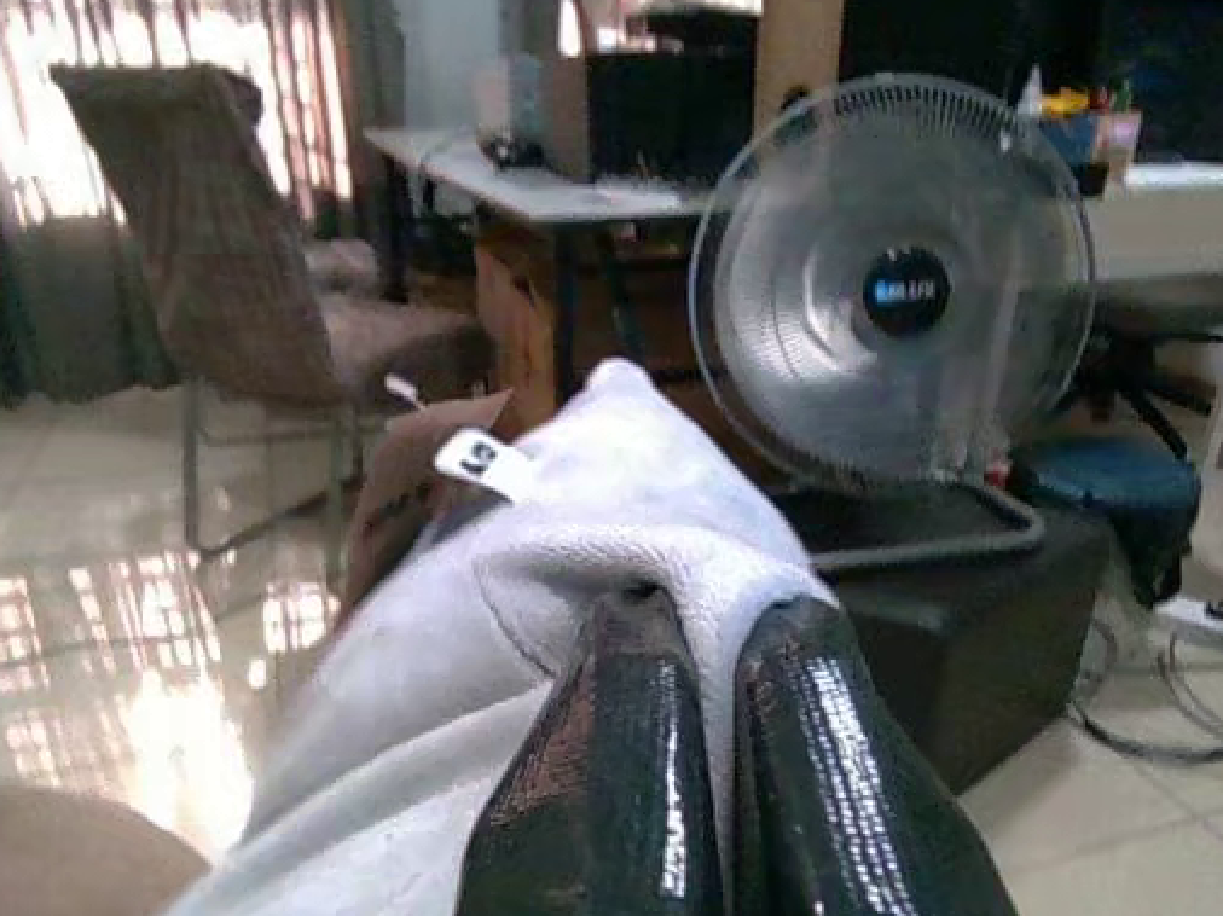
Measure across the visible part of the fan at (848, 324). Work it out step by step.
Real size ≈ 44.2 cm
Opposite edges: (696, 342), (1093, 296)
Apparent size = √((1093 - 696)² + (342 - 296)²) = 400 px
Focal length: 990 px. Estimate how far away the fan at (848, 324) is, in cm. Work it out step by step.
Depth = focal length · real size / apparent size = 990 · 44.2 / 400 = 109.4 cm
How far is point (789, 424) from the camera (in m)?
1.11
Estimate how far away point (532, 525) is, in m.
0.12
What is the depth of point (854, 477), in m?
1.15
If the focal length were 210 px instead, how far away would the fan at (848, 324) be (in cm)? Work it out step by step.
Depth = focal length · real size / apparent size = 210 · 44.2 / 400 = 23.2 cm
